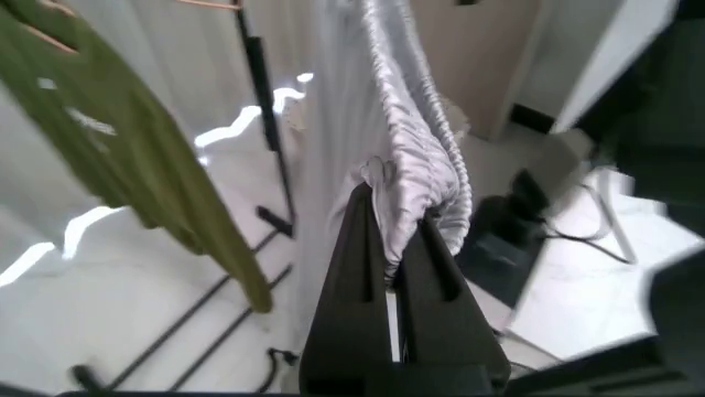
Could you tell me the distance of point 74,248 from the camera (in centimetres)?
126.1

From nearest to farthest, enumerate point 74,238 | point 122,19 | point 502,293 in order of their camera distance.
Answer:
point 502,293, point 122,19, point 74,238

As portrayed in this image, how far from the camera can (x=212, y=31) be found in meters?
1.33

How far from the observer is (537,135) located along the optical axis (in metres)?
1.64

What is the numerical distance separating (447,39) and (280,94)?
81.3cm

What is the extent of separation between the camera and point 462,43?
146.7 centimetres

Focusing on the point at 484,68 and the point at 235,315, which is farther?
the point at 484,68

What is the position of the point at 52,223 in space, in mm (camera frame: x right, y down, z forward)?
(-1021, 85, 1208)

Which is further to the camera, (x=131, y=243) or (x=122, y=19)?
(x=131, y=243)

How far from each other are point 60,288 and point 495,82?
1787 mm

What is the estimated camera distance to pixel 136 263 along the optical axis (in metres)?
1.23

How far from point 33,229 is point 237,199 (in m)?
0.67

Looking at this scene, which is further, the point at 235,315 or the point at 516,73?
the point at 516,73

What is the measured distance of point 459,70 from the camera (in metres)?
1.54

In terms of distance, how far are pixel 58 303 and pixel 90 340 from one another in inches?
7.53

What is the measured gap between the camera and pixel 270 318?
1.11 m

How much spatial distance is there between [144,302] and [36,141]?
1.935 feet

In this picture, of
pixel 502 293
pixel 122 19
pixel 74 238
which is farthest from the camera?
pixel 74 238

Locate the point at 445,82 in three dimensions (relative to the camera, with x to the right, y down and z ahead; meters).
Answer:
(0.435, -0.529, 1.615)

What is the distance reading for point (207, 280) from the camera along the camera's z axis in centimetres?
119.4

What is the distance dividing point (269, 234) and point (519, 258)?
2.916ft

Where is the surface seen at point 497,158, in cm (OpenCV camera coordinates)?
(64.4, -17.7, 155.2)

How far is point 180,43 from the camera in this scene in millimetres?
1257
